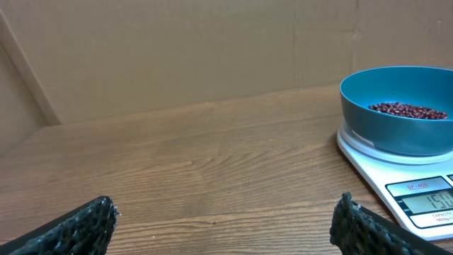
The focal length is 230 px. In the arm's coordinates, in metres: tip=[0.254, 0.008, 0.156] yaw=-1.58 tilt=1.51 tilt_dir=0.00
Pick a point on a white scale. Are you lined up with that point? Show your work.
White scale: at (368, 159)
Spot straight below the gripper: below the image
Error right in the image ≈ 0.171 m
Error up in the image ≈ 0.180 m
Image right, in the arm's axes = (cos(yaw), sin(yaw)) = (cos(-1.58), sin(-1.58)) = (-0.009, -1.000)
Image up, in the arm's axes = (-sin(yaw), cos(yaw)) = (1.000, -0.009)
Move = error right * image right + error up * image up = 0.171 * (-0.009, -1.000) + 0.180 * (1.000, -0.009) = (0.178, -0.173) m
Goal = tip + move = (0.254, 0.008) + (0.178, -0.173) = (0.432, -0.165) m
Length of the move = sqrt(0.178^2 + (-0.173)^2) = 0.248 m
Lined up (within 0.02 m)? 0.248 >= 0.02, so no
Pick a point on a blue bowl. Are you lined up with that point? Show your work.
Blue bowl: at (396, 131)
Spot straight below the gripper: below the image
Error right in the image ≈ 0.182 m
Error up in the image ≈ 0.156 m
Image right, in the arm's axes = (cos(yaw), sin(yaw)) = (cos(-1.58), sin(-1.58)) = (-0.009, -1.000)
Image up, in the arm's axes = (-sin(yaw), cos(yaw)) = (1.000, -0.009)
Move = error right * image right + error up * image up = 0.182 * (-0.009, -1.000) + 0.156 * (1.000, -0.009) = (0.154, -0.183) m
Goal = tip + move = (0.254, 0.008) + (0.154, -0.183) = (0.408, -0.175) m
Length of the move = sqrt(0.154^2 + (-0.183)^2) = 0.239 m
Lined up (within 0.02 m)? 0.239 >= 0.02, so no
